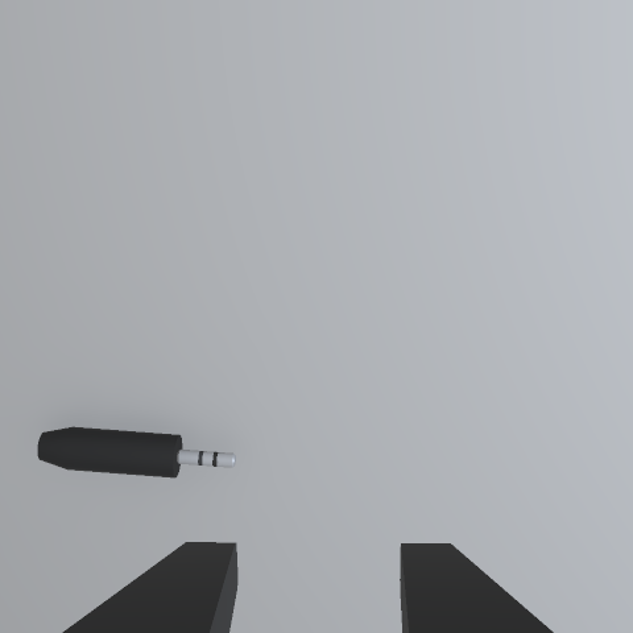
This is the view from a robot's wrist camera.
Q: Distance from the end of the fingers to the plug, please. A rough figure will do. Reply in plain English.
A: Approximately 127 millimetres.
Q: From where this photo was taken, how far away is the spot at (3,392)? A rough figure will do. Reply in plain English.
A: 233 millimetres or so.
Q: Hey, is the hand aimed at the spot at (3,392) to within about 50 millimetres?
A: Nope.
